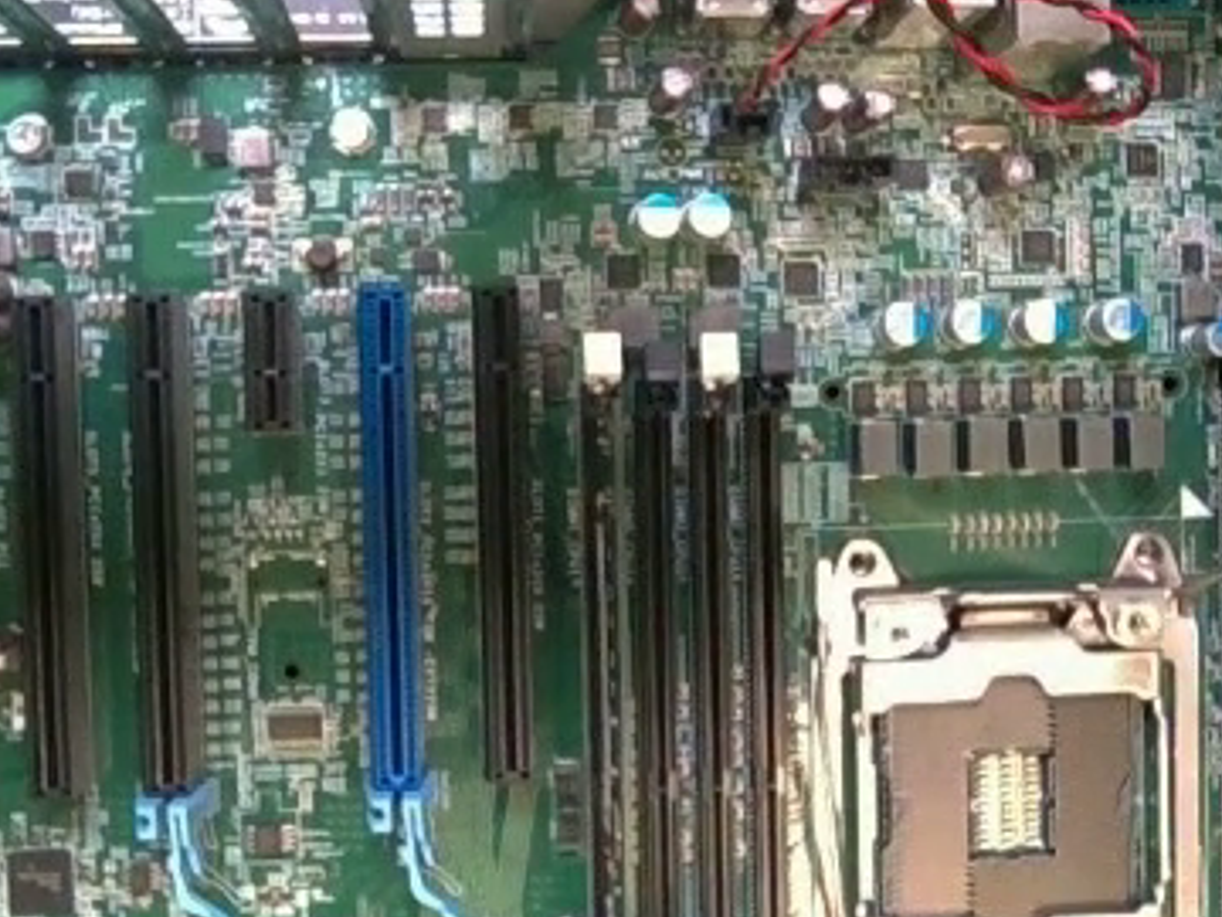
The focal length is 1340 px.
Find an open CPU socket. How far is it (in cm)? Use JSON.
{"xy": [1009, 796], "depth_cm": 25.4}
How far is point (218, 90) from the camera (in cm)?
24.5
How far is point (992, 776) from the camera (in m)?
0.25
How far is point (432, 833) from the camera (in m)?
0.25
